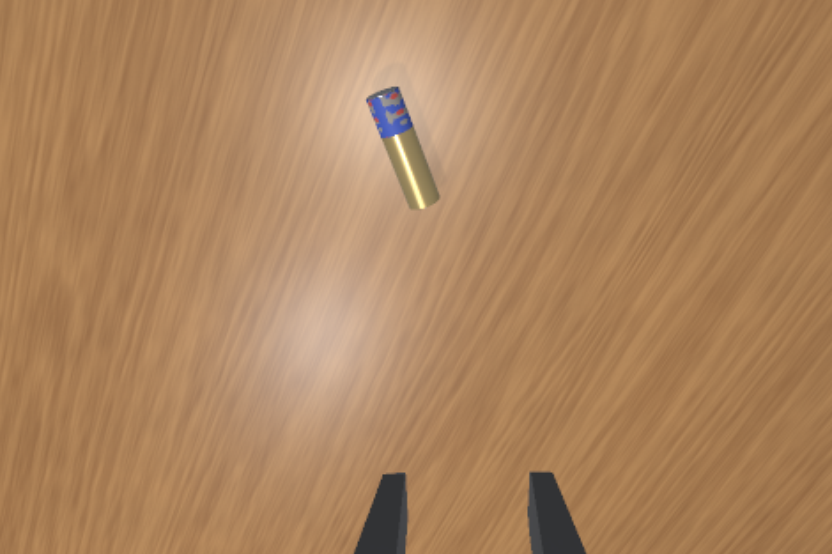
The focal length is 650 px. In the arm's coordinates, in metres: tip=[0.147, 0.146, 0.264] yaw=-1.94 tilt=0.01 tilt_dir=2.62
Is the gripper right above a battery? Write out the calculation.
Battery: at (404, 147)
Spot straight below the gripper: (461, 140)
Gap right in the image ≈ -0.023 m
Gap up in the image ≈ 0.001 m
Image right, in the arm's axes = (cos(yaw), sin(yaw)) = (cos(-1.94), sin(-1.94)) = (-0.361, -0.933)
Image up, in the arm's axes = (-sin(yaw), cos(yaw)) = (0.933, -0.361)
Move = gap right × image right + gap up × image up = -0.023 × (-0.361, -0.933) + 0.001 × (0.933, -0.361) = (0.009, 0.021) m
New position = tip + move = (0.147, 0.146) + (0.009, 0.021) = (0.156, 0.167) m
Distance to move = √(0.009² + 0.021²) = 0.023 m
Lined up (within 0.02 m)? 0.023 ≥ 0.02, so no
